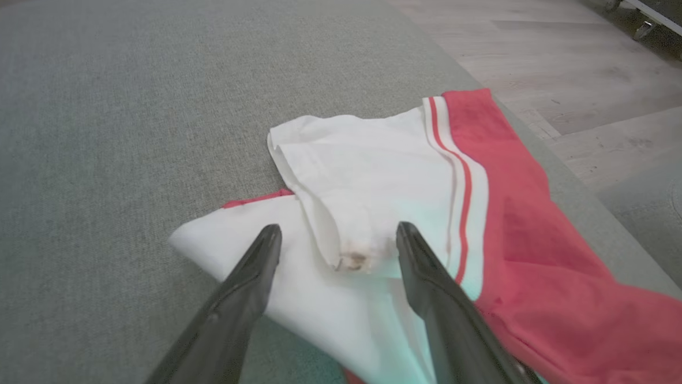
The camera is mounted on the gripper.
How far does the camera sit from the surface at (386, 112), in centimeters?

23.4 cm

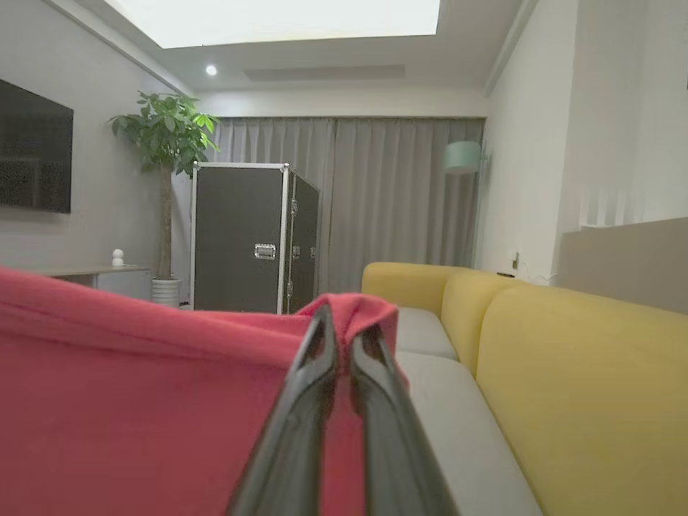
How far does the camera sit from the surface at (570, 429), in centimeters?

58.3 cm

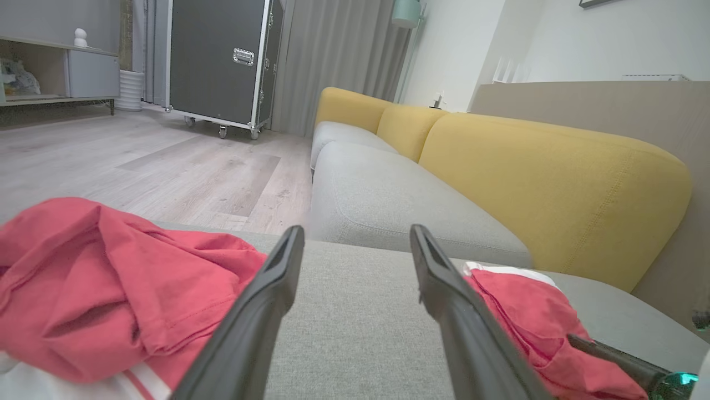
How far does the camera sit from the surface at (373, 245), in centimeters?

60.4 cm

